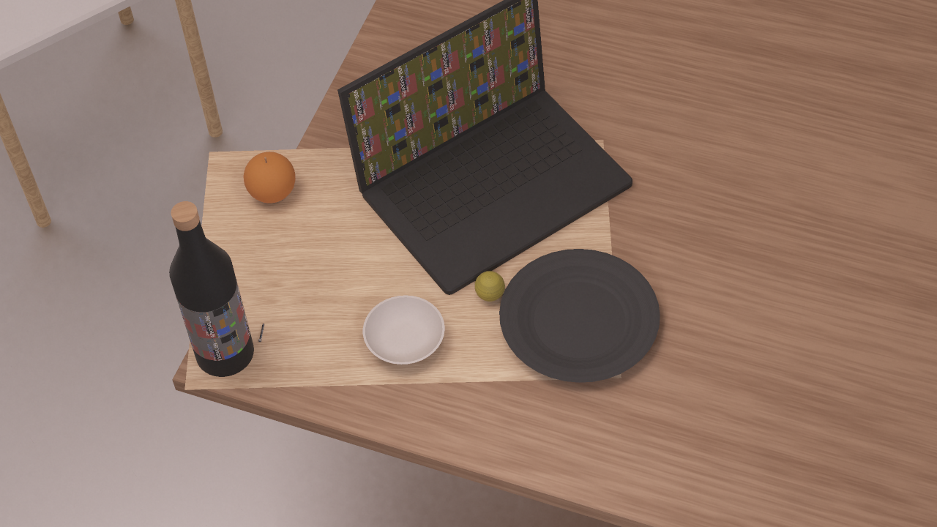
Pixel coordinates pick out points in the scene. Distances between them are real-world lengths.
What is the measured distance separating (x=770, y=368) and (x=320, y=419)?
0.573m

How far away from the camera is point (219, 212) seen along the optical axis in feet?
7.409

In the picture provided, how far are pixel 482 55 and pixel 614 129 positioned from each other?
0.751ft

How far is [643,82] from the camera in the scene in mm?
2370

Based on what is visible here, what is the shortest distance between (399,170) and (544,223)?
0.720 feet

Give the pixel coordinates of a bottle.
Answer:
[208, 298]

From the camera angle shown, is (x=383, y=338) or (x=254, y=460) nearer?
(x=383, y=338)

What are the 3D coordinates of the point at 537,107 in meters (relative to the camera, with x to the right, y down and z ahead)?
(0.098, -0.221, 2.331)

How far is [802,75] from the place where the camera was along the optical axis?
2366mm

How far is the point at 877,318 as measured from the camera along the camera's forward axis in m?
2.123

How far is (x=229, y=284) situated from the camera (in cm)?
197.3

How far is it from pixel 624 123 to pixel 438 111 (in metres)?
0.276

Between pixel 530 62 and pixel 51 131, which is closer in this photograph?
pixel 530 62

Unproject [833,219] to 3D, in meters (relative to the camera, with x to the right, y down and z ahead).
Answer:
(0.493, -0.060, 2.217)

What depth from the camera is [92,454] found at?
112.67 inches

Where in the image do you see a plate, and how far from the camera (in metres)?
[579, 315], 2.135 metres

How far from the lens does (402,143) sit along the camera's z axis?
7.348 feet

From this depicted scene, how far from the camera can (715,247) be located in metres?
2.197
